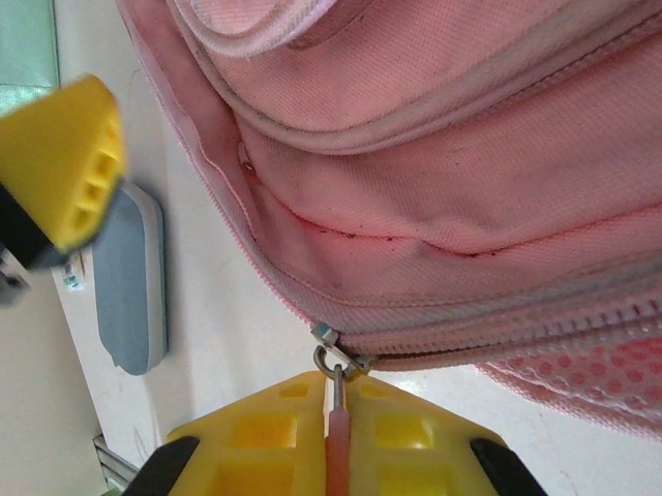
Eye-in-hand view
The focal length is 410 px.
At what distance from the camera does the spot at pixel [440, 36] appear?
(A) 4in
(B) 7in
-> A
Tell me which of the spot at pixel [600, 460] and the spot at pixel [177, 181] is more distant from the lens.
(A) the spot at pixel [177, 181]
(B) the spot at pixel [600, 460]
-> A
What distance is the spot at pixel [180, 373] from the camera at?
(A) 15in
(B) 31in
-> A
Judging from the image, how far is the spot at pixel [180, 373] from the spot at pixel [35, 211]?
(A) 61in
(B) 19in
(C) 34in
(D) 10in
-> D
